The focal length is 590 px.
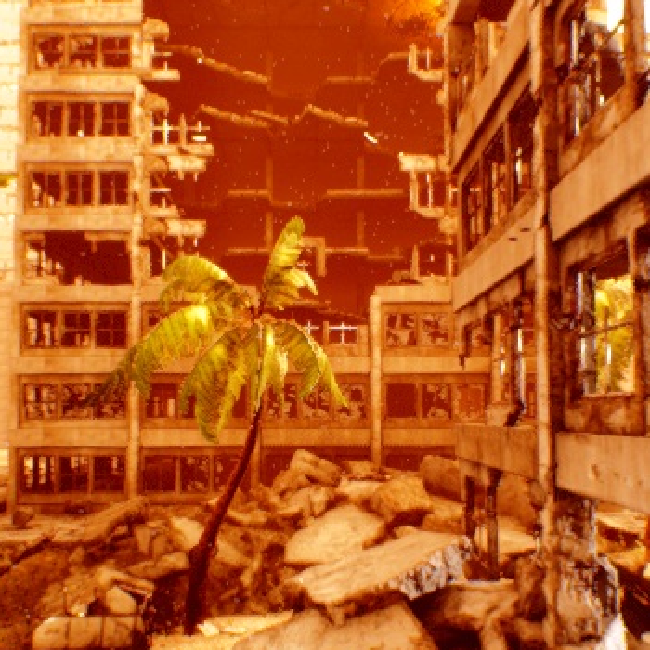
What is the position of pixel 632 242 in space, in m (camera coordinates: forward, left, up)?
(5.85, -2.95, 0.76)

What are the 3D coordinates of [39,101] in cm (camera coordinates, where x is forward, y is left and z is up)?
(2630, 1222, 941)

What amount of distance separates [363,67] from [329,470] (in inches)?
911

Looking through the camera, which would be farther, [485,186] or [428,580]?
[485,186]

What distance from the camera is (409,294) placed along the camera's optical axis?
82.9 feet

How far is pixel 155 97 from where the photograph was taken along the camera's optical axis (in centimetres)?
2646

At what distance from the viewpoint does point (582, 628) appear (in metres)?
6.86

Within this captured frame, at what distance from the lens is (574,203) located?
692cm

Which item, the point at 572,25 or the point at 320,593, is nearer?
the point at 572,25

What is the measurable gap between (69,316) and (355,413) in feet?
50.8

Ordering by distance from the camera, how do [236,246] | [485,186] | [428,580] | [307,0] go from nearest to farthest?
1. [428,580]
2. [485,186]
3. [307,0]
4. [236,246]

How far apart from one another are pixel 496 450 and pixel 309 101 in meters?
28.6

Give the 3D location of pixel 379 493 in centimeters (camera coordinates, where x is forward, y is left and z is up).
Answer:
(1828, -172, -536)

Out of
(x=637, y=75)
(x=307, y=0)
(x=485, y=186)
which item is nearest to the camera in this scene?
(x=637, y=75)

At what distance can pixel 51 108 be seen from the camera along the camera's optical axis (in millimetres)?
28132

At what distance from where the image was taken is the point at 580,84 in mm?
7884

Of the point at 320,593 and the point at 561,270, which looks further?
the point at 320,593

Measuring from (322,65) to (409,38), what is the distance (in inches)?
208

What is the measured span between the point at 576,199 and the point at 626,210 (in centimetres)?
97

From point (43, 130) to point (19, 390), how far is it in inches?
474

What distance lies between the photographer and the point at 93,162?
85.1 feet

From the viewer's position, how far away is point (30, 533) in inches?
766

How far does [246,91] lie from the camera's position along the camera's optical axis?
104 ft
